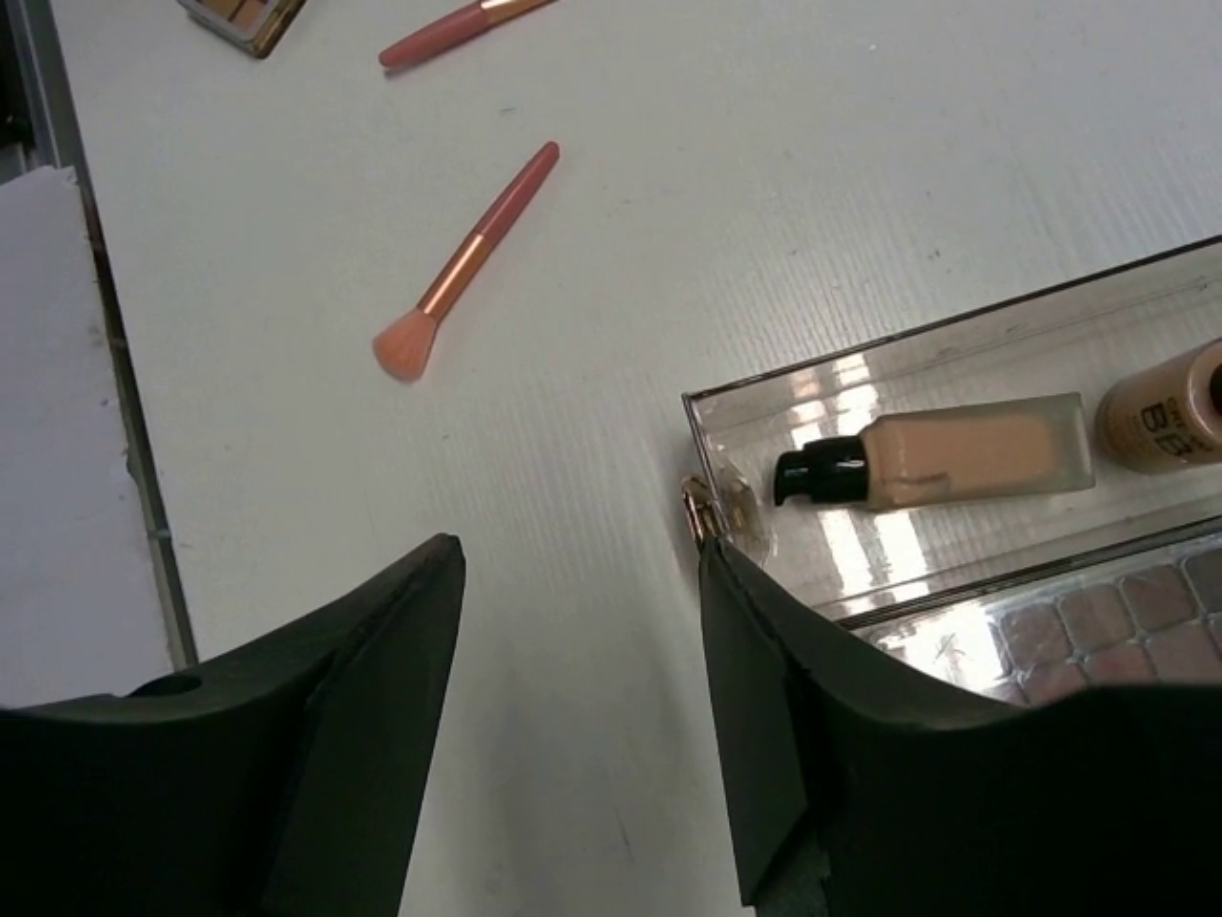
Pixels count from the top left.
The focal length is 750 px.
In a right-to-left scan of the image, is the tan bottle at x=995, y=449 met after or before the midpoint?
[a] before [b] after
[a]
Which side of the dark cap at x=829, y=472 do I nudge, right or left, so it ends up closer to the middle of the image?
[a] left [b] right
[b]
